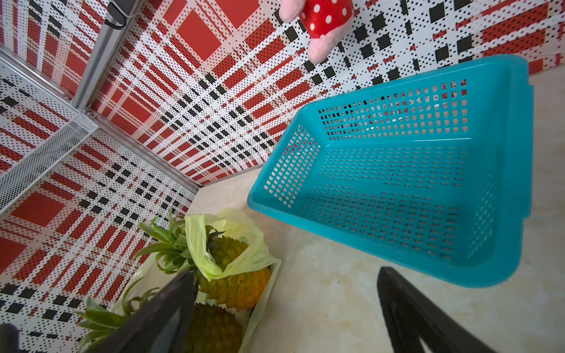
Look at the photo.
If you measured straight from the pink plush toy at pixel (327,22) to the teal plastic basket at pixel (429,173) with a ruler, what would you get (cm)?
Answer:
25.9 cm
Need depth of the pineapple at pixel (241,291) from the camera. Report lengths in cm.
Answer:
31.9 cm
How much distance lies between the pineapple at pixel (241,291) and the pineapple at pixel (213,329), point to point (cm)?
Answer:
6.0 cm
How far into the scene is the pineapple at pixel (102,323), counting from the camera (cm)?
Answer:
23.2 cm
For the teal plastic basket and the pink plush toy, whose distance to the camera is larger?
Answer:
the teal plastic basket
